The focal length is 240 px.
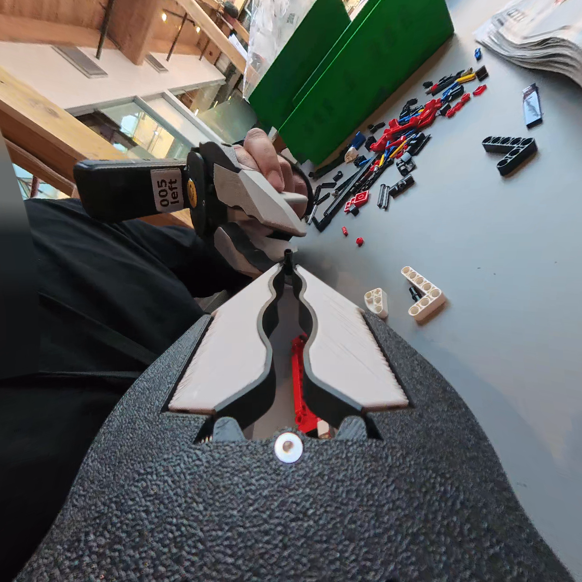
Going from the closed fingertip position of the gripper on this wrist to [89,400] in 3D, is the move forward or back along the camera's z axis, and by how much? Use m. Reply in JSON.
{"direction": "forward", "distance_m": 0.071}

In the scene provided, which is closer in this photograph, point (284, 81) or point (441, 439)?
point (441, 439)

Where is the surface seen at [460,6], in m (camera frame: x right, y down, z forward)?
(0.264, -0.443, 0.380)

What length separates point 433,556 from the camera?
0.126 ft

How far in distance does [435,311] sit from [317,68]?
2.052 feet

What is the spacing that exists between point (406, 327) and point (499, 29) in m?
0.30

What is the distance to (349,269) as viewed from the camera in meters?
0.24

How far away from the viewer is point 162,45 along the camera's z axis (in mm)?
4903

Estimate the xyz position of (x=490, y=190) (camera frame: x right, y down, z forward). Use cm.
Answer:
(13.8, -7.0, 16.9)

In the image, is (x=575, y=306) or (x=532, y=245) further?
(x=532, y=245)

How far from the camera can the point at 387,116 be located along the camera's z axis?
0.37 m

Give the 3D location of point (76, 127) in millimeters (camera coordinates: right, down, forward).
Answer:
(-715, -546, 815)

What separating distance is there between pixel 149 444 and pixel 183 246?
0.42 metres

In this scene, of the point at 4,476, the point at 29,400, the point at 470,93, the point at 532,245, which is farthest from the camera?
the point at 470,93

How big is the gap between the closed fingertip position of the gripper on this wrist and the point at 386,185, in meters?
0.19

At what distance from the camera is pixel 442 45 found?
14.00 inches

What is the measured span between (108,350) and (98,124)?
14.729 ft

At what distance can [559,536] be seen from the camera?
0.264 ft

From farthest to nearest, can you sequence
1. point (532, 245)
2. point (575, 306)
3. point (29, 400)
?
point (29, 400) > point (532, 245) > point (575, 306)

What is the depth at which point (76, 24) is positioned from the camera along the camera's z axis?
3.42 meters

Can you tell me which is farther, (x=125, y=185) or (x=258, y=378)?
(x=125, y=185)

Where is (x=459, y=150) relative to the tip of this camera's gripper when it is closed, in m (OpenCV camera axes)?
(0.148, -0.109, 0.061)

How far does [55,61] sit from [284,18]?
4268 millimetres

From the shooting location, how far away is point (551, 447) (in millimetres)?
91

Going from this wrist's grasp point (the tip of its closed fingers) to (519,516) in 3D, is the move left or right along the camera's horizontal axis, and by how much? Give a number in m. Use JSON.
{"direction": "right", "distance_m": 0.043}

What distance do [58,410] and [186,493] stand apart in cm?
25.4

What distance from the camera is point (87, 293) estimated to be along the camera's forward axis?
276mm
